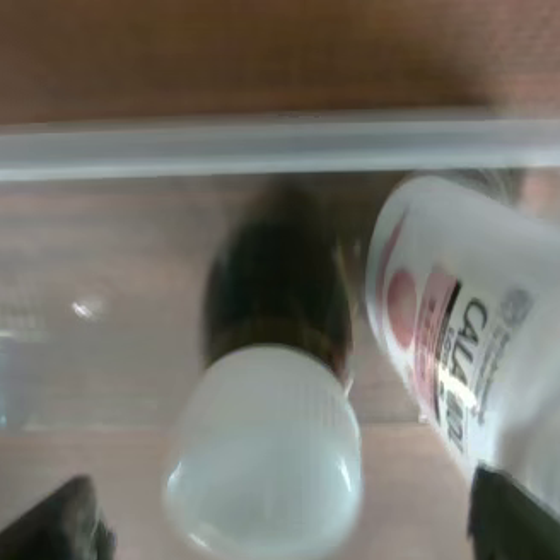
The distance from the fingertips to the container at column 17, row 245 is 15.0 cm.
